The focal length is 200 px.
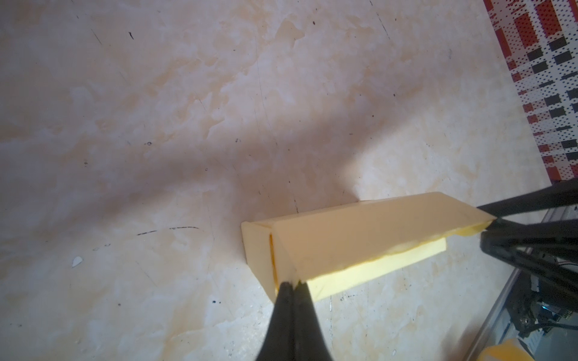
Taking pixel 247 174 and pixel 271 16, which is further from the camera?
pixel 271 16

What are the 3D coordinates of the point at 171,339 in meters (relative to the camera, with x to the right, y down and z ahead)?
(-0.105, 0.130, 0.175)

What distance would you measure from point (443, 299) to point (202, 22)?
1.524 ft

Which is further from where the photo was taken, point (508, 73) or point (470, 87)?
point (508, 73)

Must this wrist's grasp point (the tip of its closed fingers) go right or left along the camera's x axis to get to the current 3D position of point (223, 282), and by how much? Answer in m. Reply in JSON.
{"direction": "left", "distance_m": 0.066}

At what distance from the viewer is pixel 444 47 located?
0.375 metres

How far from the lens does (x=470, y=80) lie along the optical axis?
1.303 feet

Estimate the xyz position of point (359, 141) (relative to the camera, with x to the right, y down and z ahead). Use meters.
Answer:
(0.090, -0.046, 0.276)

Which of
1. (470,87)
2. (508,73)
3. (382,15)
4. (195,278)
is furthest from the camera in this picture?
(508,73)

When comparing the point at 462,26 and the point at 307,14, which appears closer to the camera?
the point at 307,14

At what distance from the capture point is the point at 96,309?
6.24 inches

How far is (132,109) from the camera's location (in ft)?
0.594

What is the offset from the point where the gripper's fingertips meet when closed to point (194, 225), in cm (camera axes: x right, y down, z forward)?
(-9.2, -0.9, 9.6)

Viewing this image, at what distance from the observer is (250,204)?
21.2cm

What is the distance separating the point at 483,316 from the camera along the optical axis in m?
0.340

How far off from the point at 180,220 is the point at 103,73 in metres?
0.135

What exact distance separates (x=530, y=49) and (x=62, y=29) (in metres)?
0.816

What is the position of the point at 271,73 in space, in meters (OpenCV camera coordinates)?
(-0.025, -0.113, 0.237)

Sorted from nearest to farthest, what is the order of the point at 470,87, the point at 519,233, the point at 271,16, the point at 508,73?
1. the point at 519,233
2. the point at 271,16
3. the point at 470,87
4. the point at 508,73

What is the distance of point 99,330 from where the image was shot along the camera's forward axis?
6.22 inches

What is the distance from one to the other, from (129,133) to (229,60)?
11.9cm

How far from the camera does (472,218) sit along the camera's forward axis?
153 millimetres

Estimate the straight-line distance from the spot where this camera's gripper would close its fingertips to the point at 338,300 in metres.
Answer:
0.176

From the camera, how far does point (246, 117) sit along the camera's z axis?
220 millimetres

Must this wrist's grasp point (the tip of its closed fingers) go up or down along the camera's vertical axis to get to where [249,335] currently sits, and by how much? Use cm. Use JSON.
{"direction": "down", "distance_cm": 9.3}

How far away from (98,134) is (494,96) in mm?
653

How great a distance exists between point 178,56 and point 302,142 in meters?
0.151
